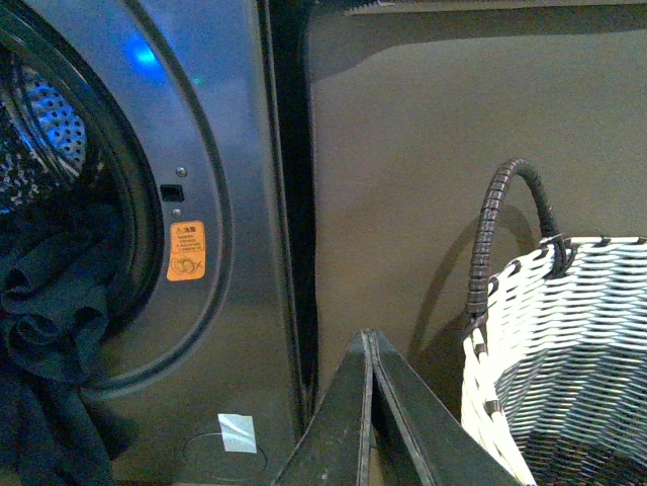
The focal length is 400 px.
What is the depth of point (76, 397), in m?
0.458
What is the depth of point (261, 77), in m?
0.287
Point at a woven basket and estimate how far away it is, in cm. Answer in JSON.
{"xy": [556, 341], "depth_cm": 39.1}
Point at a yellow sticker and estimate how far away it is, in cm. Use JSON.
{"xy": [187, 263], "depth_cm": 37.5}
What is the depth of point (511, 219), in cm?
35.3
